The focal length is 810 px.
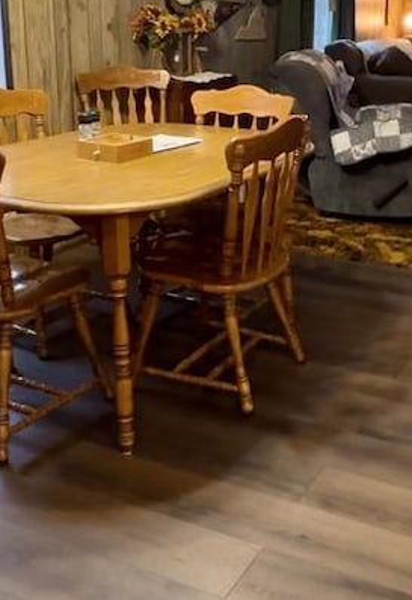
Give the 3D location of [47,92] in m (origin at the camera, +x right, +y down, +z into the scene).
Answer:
(-0.79, -1.05, 4.09)

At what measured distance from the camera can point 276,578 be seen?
196 centimetres

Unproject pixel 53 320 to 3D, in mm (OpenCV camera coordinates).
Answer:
(-621, 73, 3492)

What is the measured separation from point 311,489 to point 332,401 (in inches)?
19.2

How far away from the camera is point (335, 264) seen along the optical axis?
396cm

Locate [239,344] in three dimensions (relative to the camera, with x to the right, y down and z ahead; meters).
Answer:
(0.11, 0.14, 2.67)

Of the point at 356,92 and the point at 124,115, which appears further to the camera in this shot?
the point at 356,92

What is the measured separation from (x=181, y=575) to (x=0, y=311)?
34.1 inches

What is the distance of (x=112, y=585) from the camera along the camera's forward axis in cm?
198

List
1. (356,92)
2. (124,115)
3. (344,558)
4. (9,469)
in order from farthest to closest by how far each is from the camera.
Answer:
(356,92) → (124,115) → (9,469) → (344,558)

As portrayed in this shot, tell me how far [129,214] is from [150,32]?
254 cm

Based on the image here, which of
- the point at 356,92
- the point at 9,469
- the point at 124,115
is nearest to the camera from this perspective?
the point at 9,469

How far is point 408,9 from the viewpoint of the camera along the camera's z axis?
917cm

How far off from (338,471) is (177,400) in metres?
0.66

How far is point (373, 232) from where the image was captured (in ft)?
14.5

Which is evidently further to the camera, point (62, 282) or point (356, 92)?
point (356, 92)

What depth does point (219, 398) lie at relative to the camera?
277 cm

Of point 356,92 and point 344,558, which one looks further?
point 356,92

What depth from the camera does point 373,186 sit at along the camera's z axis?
14.9ft

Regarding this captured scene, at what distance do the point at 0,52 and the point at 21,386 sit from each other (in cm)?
177

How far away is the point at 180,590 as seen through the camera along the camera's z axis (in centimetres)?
195

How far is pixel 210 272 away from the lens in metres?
2.61

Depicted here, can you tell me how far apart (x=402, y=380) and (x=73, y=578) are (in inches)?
52.0
